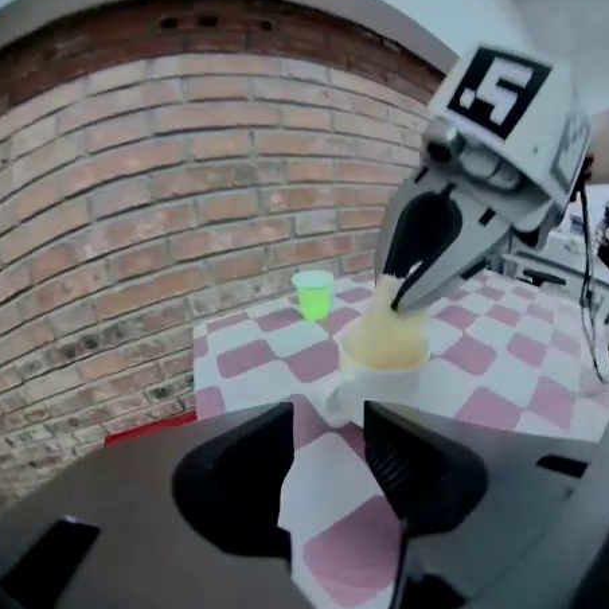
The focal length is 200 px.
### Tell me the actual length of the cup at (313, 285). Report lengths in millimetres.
96 millimetres end to end.

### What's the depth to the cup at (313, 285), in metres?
Roughly 0.373 metres.

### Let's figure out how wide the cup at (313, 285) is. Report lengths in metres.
Just about 0.060 metres.

